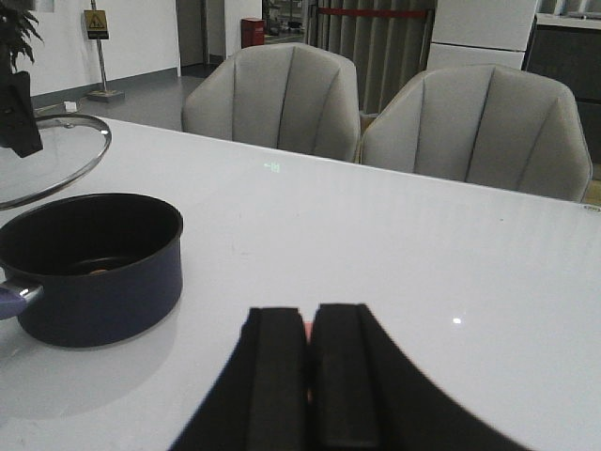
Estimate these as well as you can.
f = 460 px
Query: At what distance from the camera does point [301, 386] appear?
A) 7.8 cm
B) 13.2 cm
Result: A)
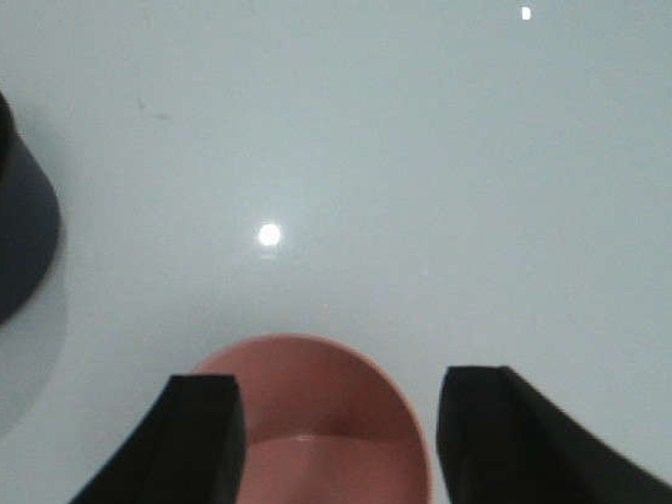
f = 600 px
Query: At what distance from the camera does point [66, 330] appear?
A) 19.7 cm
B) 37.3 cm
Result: B)
